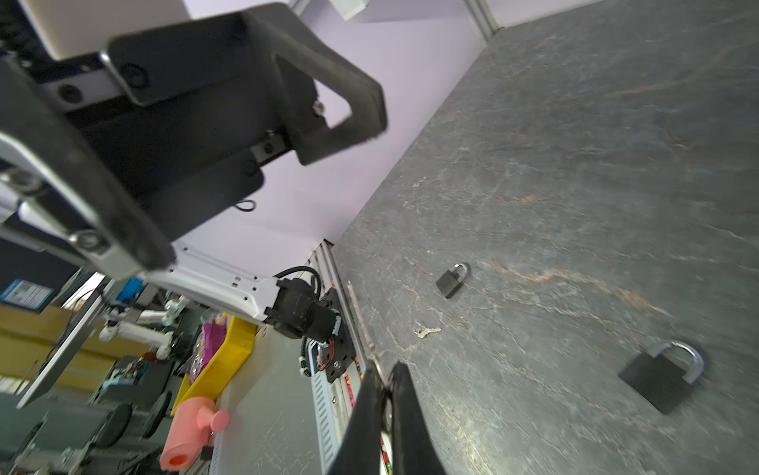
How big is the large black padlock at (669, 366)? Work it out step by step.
Actual size ≈ 5.1 cm
Endpoints: (643, 396), (688, 345)
Size in the image = √((688 − 643)² + (396 − 345)²) = 68 px
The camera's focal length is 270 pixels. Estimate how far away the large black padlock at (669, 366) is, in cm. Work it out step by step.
Depth = focal length × actual size ÷ size in the image = 270 × 5.1 ÷ 68 = 20.2 cm
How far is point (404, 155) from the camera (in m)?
0.72
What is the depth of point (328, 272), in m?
0.70
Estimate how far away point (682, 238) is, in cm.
24.0
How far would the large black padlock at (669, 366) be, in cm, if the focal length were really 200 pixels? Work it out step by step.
Depth = focal length × actual size ÷ size in the image = 200 × 5.1 ÷ 68 = 15.0 cm
